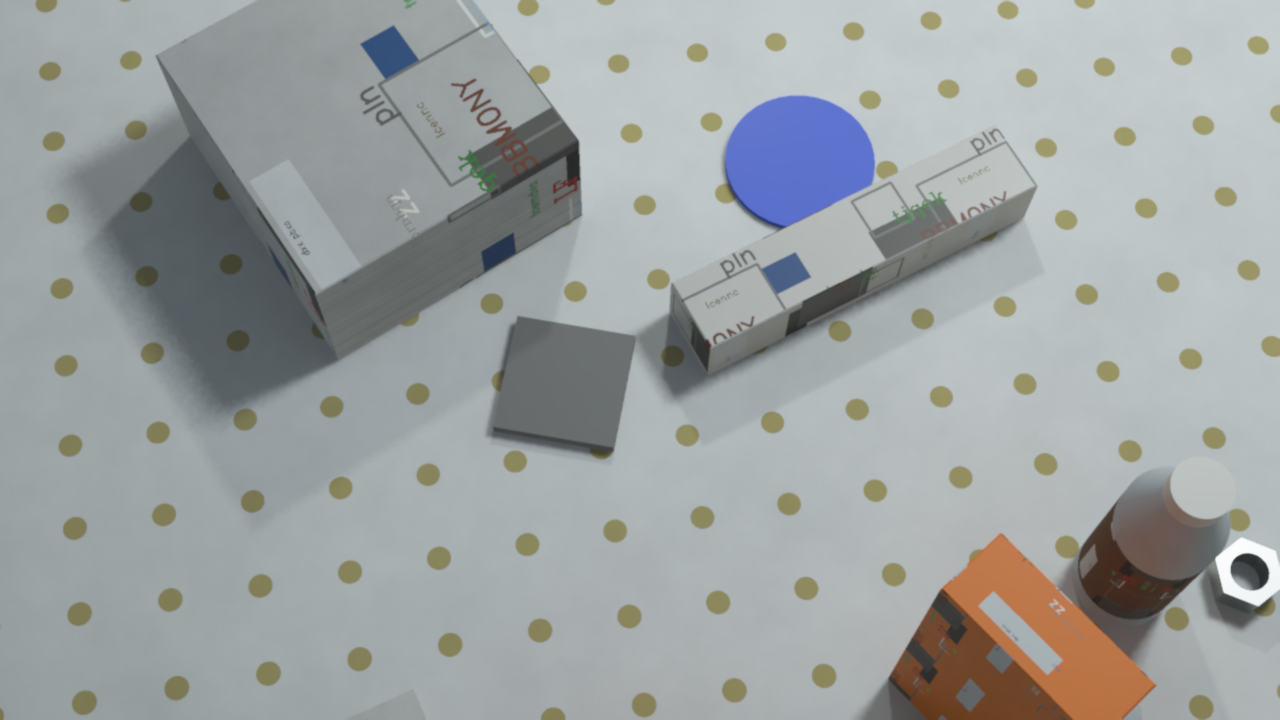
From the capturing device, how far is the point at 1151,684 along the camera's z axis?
805mm

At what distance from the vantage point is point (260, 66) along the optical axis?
101.6 cm

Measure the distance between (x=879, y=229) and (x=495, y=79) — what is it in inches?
8.82

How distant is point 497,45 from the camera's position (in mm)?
1022

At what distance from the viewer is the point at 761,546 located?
101.0cm

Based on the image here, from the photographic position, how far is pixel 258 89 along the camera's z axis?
3.314 feet

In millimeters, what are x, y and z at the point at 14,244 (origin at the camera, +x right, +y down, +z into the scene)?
(-354, -65, 1073)

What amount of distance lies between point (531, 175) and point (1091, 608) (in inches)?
14.65

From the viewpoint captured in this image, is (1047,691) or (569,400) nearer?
(1047,691)

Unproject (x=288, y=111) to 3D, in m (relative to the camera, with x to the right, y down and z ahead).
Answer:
(-0.187, -0.132, 1.005)

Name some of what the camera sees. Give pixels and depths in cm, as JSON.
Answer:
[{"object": "nut", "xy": [1258, 562], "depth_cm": 99.9}, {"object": "tile", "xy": [564, 383], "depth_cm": 103.7}]

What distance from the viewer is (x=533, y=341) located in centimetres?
104.6

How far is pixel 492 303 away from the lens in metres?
1.06

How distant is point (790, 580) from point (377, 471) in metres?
0.23

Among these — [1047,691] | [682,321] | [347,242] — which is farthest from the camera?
[682,321]

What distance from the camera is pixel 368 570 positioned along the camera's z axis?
39.49 inches

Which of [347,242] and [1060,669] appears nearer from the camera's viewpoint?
[1060,669]

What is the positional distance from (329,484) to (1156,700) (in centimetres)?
45.0
